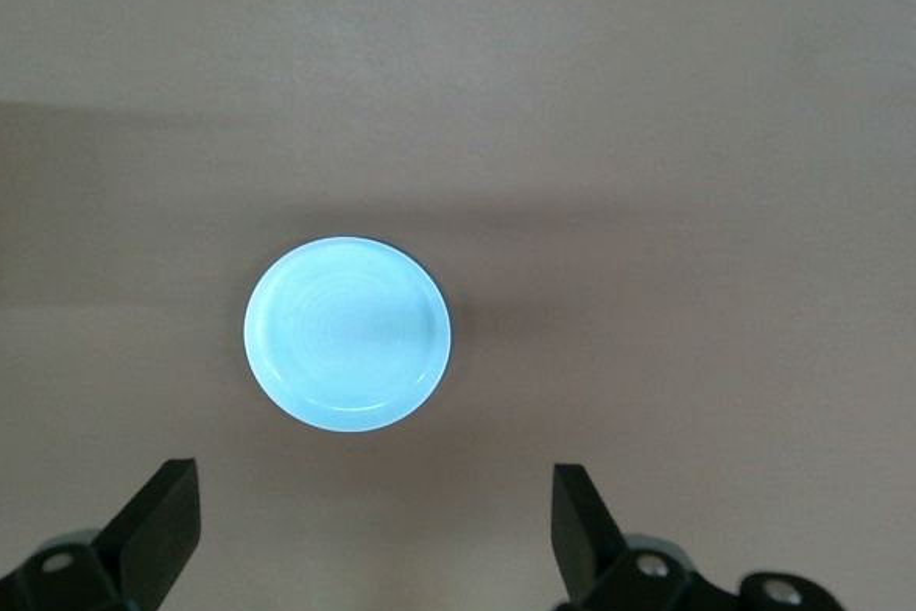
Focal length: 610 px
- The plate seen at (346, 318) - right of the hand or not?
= No.
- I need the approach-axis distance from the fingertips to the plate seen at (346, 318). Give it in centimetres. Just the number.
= 39.0
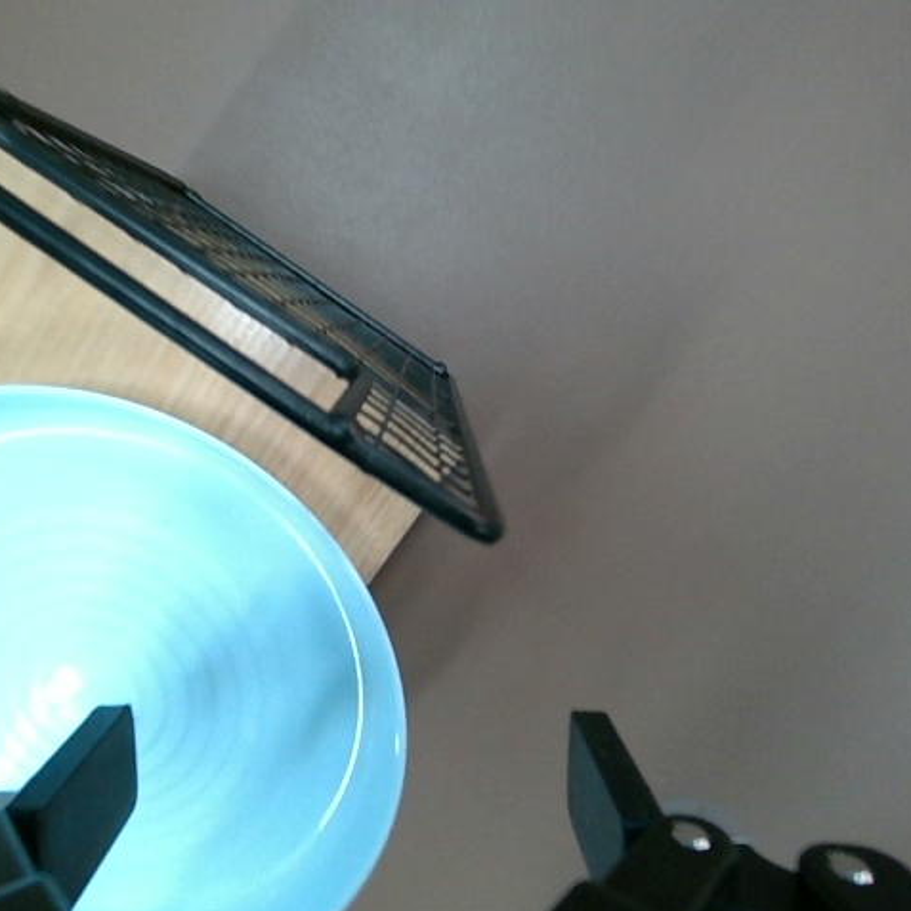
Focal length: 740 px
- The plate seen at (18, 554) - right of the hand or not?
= No.
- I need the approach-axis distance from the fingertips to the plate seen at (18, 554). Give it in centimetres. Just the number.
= 4.7
